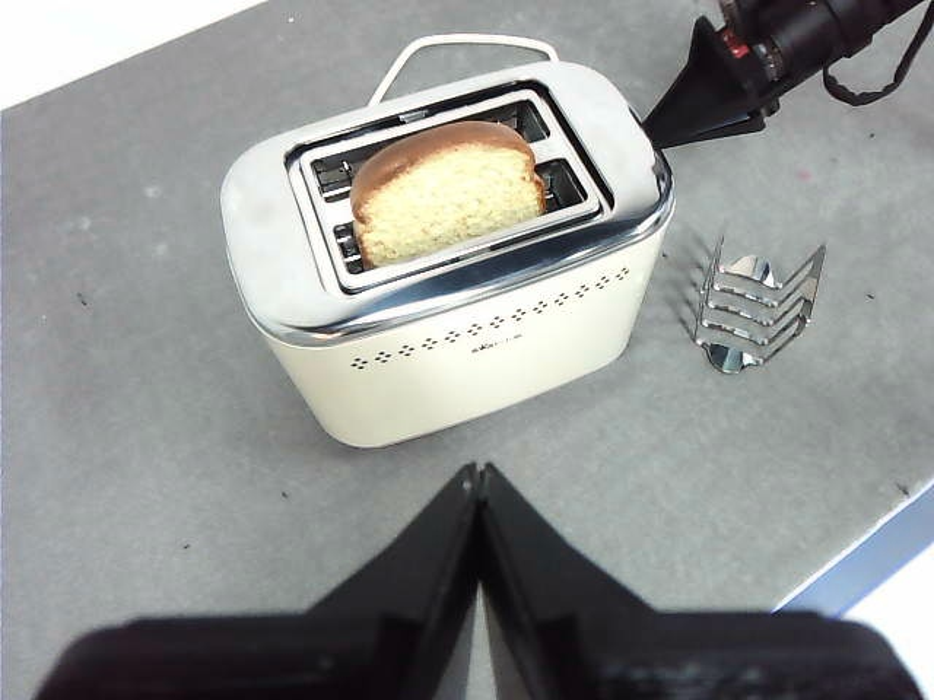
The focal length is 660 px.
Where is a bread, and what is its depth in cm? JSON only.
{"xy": [453, 183], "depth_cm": 36.1}
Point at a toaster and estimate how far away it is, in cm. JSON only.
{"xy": [400, 350], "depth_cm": 36.1}
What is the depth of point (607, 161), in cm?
37.6
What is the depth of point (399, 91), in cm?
66.5
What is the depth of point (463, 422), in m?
0.502
